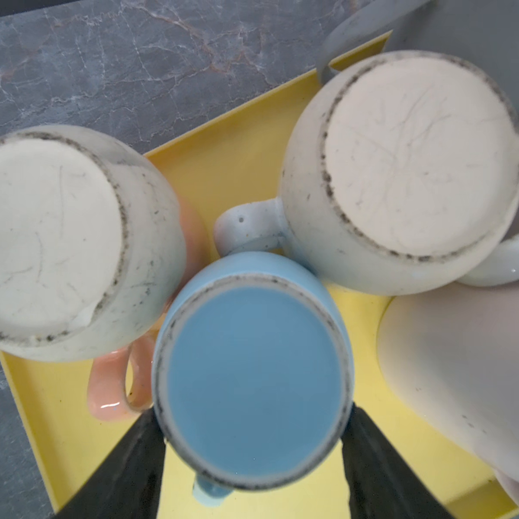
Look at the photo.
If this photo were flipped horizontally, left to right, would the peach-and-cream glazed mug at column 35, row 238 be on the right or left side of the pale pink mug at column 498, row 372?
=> Right.
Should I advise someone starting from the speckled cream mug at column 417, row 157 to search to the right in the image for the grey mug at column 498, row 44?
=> Yes.
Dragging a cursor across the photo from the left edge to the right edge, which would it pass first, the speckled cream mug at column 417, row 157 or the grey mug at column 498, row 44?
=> The speckled cream mug.
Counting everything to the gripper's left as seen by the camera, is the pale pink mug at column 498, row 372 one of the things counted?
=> No.
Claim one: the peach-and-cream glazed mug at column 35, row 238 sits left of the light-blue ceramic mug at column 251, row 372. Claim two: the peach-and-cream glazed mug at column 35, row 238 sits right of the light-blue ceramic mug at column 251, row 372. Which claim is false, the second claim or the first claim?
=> The second claim.
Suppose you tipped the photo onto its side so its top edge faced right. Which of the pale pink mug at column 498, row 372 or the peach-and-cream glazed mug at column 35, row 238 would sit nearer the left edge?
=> The pale pink mug.
